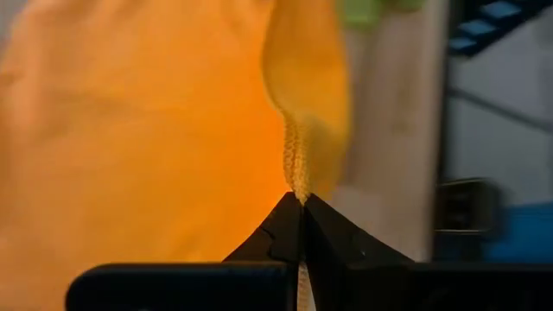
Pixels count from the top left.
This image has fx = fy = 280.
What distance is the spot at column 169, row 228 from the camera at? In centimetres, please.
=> I'd estimate 19.9 centimetres.
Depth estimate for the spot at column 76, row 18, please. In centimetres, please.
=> 22.5 centimetres from the camera.
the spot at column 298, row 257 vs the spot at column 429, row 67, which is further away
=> The spot at column 429, row 67 sits farther back.
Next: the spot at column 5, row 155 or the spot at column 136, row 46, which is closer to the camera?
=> It's the spot at column 5, row 155.
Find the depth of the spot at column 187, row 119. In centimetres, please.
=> 22.4 centimetres, roughly.
